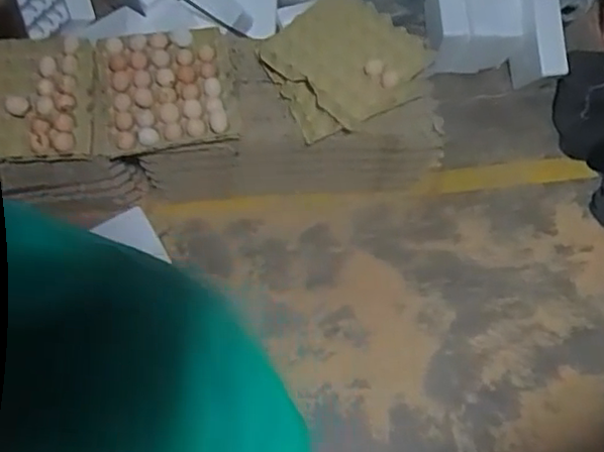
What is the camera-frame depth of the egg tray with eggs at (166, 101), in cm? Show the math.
Edge pixels: (95, 93), (234, 93)
Physical size across the view ≈ 31.0 cm
Apparent size = 234 - 95 = 139 px
Focal length ≈ 630 px
Distance = focal length * physical size / apparent size = 630 * 31.0 / 139 = 140.5 cm
